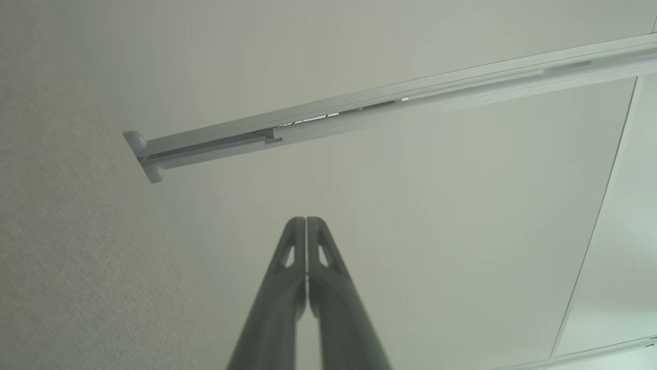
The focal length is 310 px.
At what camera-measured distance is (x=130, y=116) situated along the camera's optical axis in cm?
56.6

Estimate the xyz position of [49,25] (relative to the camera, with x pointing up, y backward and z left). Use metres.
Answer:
(0.125, -0.228, 0.217)

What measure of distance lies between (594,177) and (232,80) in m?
0.897

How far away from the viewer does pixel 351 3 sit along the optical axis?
1.778ft

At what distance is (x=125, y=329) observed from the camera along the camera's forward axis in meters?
0.231

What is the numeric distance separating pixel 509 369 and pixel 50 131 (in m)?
1.529

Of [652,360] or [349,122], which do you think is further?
[652,360]

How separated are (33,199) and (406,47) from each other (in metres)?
0.586

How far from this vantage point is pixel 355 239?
0.797m

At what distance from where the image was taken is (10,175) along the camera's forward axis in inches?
6.51

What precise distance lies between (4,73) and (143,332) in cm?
21.8

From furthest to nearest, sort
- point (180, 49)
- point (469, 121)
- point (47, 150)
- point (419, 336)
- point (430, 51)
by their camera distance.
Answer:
point (419, 336), point (469, 121), point (430, 51), point (180, 49), point (47, 150)

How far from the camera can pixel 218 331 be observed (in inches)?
17.03

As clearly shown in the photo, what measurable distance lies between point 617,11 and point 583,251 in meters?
0.651

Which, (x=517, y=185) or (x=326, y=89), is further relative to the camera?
(x=517, y=185)

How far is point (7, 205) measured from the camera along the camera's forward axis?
0.523 feet

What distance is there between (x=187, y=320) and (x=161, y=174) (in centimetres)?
39.1

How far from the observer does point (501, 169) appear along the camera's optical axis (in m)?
0.759

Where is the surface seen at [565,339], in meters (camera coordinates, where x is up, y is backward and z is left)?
(-0.578, -1.152, -0.888)

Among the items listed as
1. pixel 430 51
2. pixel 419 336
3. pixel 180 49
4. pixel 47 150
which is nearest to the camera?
pixel 47 150

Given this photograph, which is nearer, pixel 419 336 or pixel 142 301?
pixel 142 301

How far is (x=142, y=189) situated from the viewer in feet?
1.026

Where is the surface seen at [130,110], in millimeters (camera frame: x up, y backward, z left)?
(140, -562, 370)
